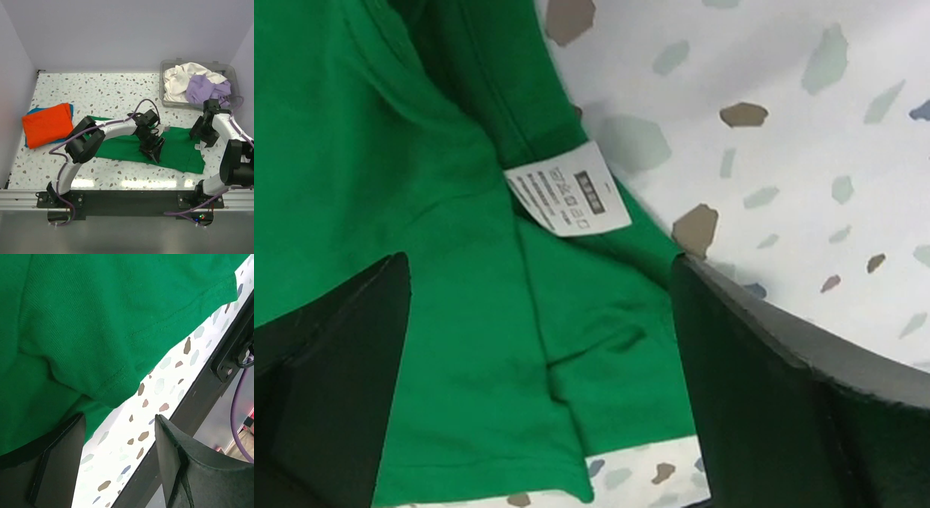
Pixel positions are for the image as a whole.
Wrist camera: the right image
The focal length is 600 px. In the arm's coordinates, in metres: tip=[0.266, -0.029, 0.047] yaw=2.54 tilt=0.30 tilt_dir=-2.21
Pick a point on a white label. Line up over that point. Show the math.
White label: at (567, 188)
Where the gripper would land: (539, 186)
Gap right in the image ≈ 0.008 m
Gap up in the image ≈ -0.002 m
Image right, in the arm's axes = (cos(yaw), sin(yaw)) = (cos(2.54), sin(2.54)) = (-0.824, 0.566)
Image up, in the arm's axes = (-sin(yaw), cos(yaw)) = (-0.566, -0.824)
Move = gap right × image right + gap up × image up = 0.008 × (-0.824, 0.566) + (-0.002) × (-0.566, -0.824) = (-0.005, 0.006) m
New position = tip + move = (0.266, -0.029) + (-0.005, 0.006) = (0.261, -0.023) m
Distance to move = √((-0.005)² + 0.006²) = 0.008 m
Lined up to begin with (within 0.02 m)? 0.008 < 0.02, so yes
